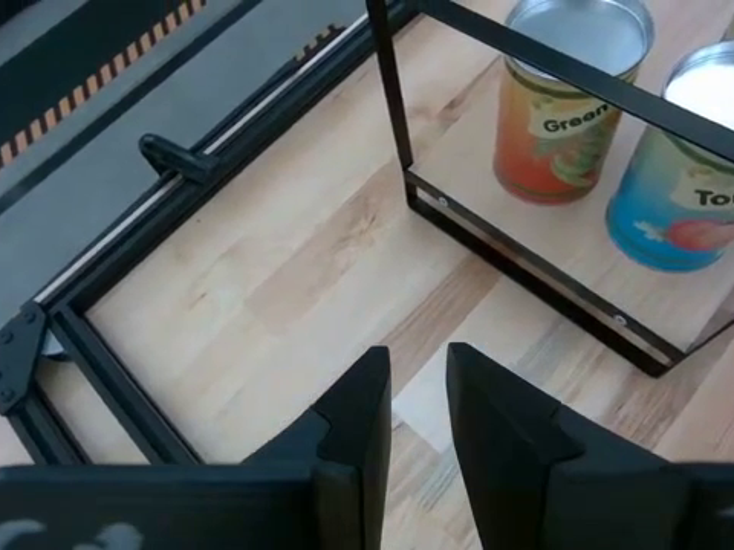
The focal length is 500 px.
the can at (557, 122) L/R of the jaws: right
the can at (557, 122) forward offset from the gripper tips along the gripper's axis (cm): 15.8
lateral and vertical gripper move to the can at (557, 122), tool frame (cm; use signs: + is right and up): [8.1, 4.5]
